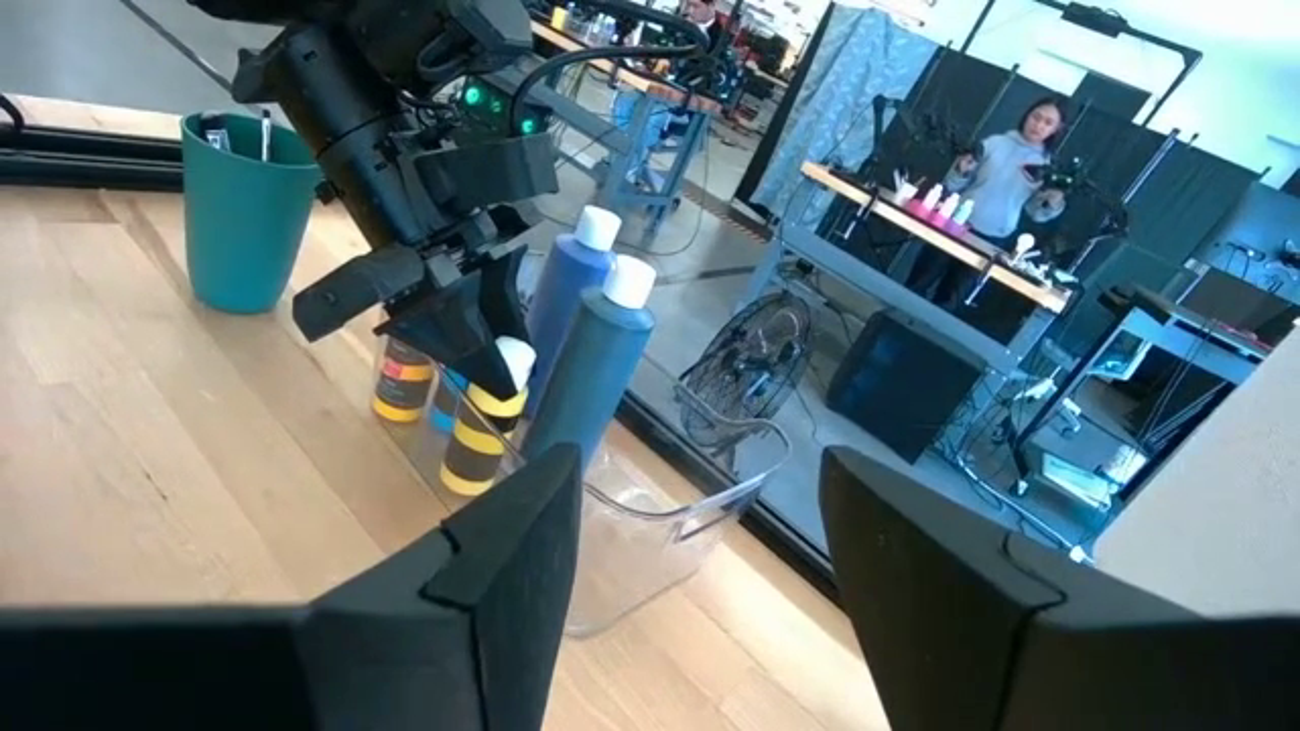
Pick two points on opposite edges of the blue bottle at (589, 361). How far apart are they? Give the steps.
True size ≈ 4.6 cm
Endpoints: (561, 350), (631, 378)
Apparent size = √((631 − 561)² + (378 − 350)²) = 75 px
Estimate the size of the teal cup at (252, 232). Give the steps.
True size ≈ 13.6 cm
Endpoints: (249, 119), (255, 311)
Apparent size = √((255 − 249)² + (311 − 119)²) = 192 px
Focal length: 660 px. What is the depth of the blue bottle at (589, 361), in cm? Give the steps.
Depth = focal length × true size / apparent size = 660 × 4.6 / 75 = 40.5 cm
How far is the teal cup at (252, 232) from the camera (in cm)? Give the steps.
Depth = focal length × true size / apparent size = 660 × 13.6 / 192 = 46.8 cm
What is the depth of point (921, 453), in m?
2.743
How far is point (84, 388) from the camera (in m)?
0.367
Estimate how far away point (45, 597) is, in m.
0.272
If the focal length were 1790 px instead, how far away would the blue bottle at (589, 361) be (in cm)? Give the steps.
Depth = focal length × true size / apparent size = 1790 × 4.6 / 75 = 109.8 cm
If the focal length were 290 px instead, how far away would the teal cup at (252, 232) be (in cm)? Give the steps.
Depth = focal length × true size / apparent size = 290 × 13.6 / 192 = 20.5 cm
